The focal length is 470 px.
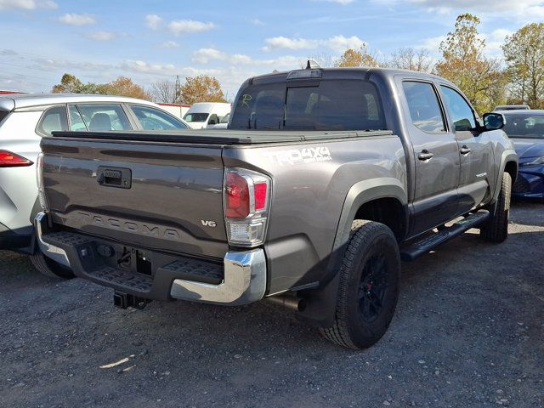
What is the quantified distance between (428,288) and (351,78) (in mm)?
2078

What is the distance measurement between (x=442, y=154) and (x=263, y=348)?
7.45 ft

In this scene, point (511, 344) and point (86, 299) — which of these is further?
point (86, 299)

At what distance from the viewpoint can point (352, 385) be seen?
2893mm

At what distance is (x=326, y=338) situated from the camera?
322 cm

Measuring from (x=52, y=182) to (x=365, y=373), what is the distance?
8.04 feet

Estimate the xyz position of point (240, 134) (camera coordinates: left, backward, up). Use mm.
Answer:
(230, -3389, 499)

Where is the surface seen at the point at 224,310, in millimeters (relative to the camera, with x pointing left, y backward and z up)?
(395, -3939, -893)

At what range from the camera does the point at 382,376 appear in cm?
298

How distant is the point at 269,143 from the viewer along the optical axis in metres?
2.48

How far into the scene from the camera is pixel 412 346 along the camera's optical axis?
11.0 ft

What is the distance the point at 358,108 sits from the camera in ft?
12.7

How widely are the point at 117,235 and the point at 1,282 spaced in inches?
101

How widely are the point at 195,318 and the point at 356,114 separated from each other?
212cm

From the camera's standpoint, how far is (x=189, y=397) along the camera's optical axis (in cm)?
279

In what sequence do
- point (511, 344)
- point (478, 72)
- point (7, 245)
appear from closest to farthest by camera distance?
point (511, 344) < point (7, 245) < point (478, 72)

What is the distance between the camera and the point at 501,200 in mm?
5633

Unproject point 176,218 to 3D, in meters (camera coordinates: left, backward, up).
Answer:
(0.53, -2.59, -0.08)

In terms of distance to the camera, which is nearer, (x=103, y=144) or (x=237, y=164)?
(x=237, y=164)

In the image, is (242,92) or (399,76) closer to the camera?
(399,76)

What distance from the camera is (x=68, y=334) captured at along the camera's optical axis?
11.8 ft

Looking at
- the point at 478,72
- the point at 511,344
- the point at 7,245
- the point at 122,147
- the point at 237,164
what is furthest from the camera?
the point at 478,72

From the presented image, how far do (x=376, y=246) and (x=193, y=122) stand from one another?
821 inches
